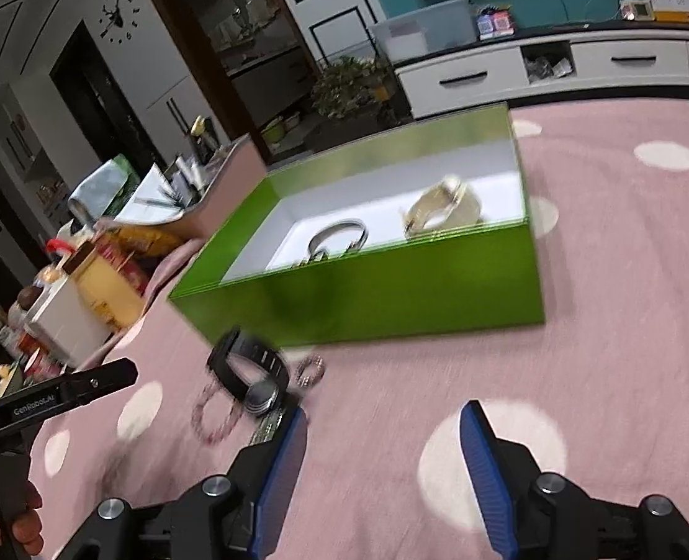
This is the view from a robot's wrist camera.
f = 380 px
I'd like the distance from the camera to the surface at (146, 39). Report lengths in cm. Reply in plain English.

From the lens, the surface at (146, 39) is about 219.1 cm away.

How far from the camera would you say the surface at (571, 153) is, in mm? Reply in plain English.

From where the picture was taken, the surface at (571, 153) is about 329 mm away.

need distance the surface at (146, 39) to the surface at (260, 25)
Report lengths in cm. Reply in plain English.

The direct distance between the surface at (146, 39) and the surface at (260, 25) works out to 167.7 cm.

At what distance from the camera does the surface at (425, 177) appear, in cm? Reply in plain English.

The camera sees the surface at (425, 177) at a depth of 37.7 cm.

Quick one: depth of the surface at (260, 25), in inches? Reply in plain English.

The surface at (260, 25) lies at roughly 135.9 in from the camera.

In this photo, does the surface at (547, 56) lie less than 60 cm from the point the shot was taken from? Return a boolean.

False

